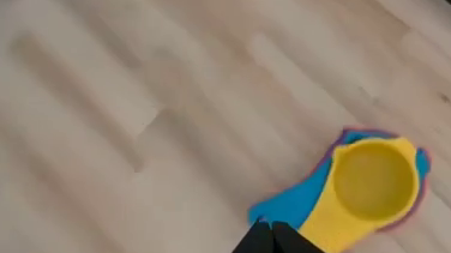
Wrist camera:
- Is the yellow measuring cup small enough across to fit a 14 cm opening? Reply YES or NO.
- YES
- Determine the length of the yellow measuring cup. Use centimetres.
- 9.2 cm
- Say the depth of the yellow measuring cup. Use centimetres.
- 30.4 cm
